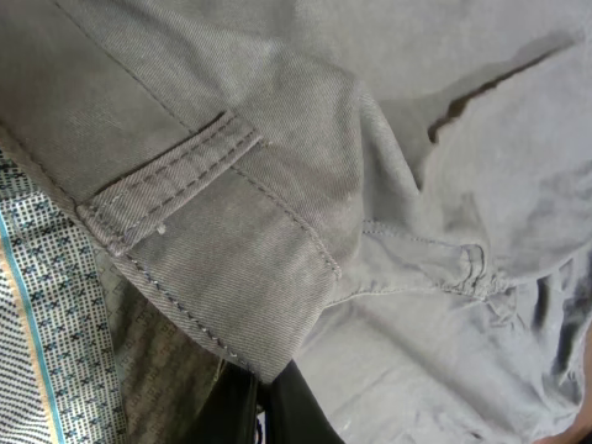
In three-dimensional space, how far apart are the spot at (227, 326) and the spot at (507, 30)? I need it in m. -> 0.242 m
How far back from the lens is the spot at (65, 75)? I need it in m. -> 0.118 m
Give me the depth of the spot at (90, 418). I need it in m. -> 0.152 m
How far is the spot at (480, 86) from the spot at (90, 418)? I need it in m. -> 0.263 m
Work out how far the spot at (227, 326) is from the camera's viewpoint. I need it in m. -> 0.100 m
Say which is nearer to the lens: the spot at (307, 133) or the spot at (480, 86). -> the spot at (307, 133)
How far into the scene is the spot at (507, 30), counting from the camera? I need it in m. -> 0.242 m
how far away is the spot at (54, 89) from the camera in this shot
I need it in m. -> 0.116 m
